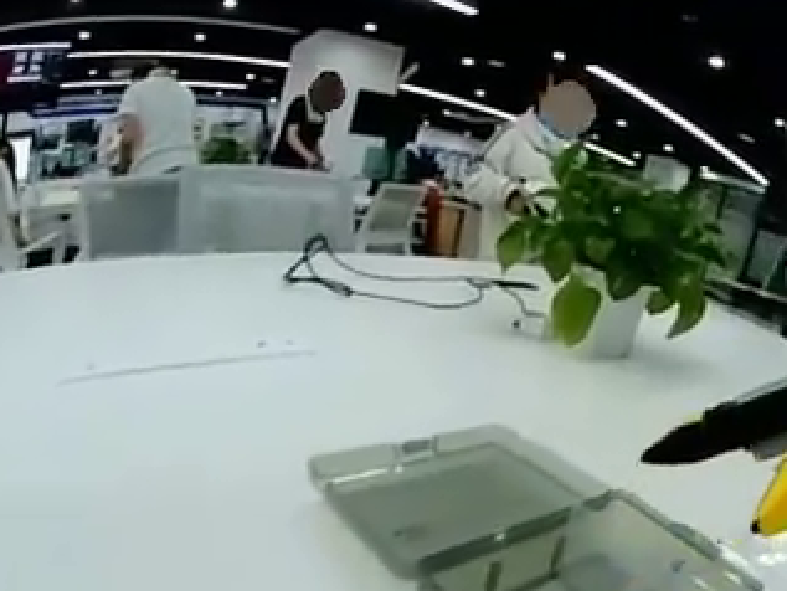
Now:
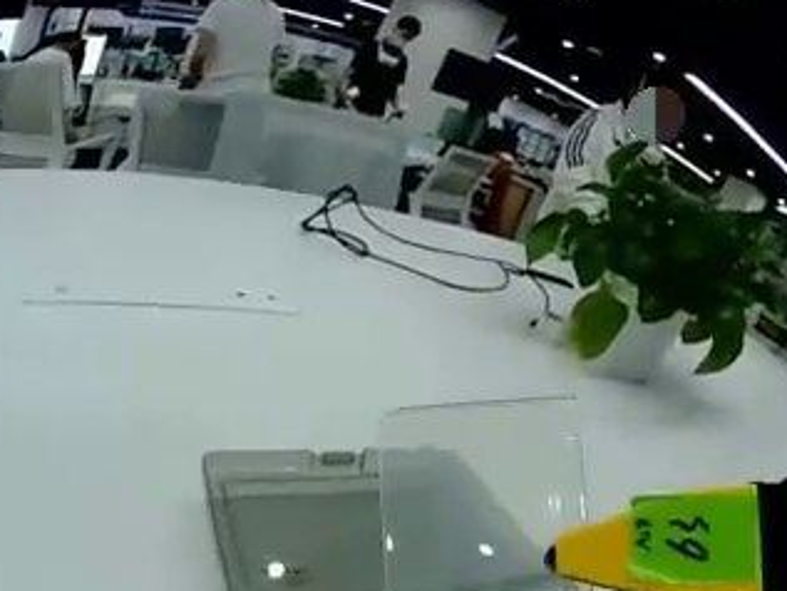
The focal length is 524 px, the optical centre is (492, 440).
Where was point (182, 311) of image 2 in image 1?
[214, 365]
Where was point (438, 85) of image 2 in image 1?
[354, 127]
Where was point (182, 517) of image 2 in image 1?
[295, 520]
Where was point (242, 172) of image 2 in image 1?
[195, 244]
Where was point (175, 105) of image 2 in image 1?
[111, 193]
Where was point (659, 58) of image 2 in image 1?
[559, 57]
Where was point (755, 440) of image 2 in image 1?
[734, 386]
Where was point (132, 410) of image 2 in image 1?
[210, 449]
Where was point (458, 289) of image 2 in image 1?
[441, 308]
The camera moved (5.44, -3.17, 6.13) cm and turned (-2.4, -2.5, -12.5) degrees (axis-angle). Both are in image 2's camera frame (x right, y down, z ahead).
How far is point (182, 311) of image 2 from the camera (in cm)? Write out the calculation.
Match in image 1: (214, 365)
Lens distortion: too large to triangulate
Estimated depth ≈ 41.2 cm
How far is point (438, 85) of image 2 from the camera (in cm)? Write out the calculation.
Match in image 1: (354, 127)
Lens distortion: too large to triangulate
Estimated depth ≈ 317.1 cm
